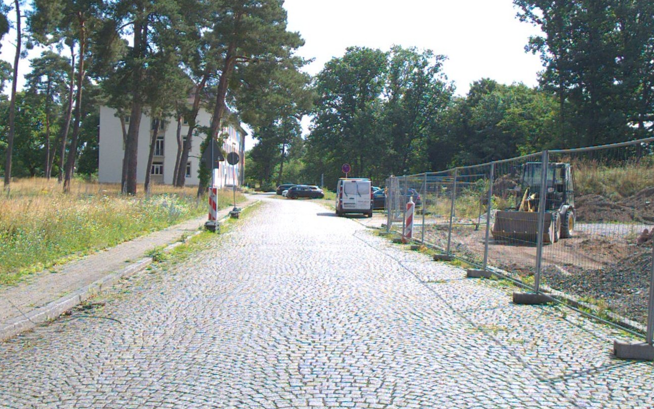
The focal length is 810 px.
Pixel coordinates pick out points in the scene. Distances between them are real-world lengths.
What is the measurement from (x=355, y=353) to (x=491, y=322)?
8.13 ft

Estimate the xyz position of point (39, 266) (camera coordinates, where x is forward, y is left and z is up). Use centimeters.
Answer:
(1339, 479, -98)

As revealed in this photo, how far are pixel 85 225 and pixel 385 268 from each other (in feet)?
22.9

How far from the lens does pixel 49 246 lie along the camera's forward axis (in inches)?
589

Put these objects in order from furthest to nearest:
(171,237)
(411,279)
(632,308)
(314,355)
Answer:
1. (171,237)
2. (411,279)
3. (632,308)
4. (314,355)

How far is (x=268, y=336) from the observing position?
812 cm

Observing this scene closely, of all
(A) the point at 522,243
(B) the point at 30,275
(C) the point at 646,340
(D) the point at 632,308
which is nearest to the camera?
(C) the point at 646,340

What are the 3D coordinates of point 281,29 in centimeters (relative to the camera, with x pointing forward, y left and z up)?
(5679, 325, 1171)

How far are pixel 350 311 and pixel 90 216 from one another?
442 inches

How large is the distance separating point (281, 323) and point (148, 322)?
1.47 meters

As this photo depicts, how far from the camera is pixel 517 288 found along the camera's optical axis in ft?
42.2

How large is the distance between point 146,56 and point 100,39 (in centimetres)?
657

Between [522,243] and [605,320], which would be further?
[522,243]

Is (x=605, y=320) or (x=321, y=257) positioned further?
(x=321, y=257)

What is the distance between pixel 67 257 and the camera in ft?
49.3

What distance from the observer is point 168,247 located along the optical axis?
19.1 meters

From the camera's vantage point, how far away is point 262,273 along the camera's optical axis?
1412cm

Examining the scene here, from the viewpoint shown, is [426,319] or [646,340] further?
[426,319]

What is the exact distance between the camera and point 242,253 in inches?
717

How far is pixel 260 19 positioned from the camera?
5643cm

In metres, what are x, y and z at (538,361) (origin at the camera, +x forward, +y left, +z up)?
(7.24, -1.86, -1.31)

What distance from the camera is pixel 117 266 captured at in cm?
1481

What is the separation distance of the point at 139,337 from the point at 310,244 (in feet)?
45.5
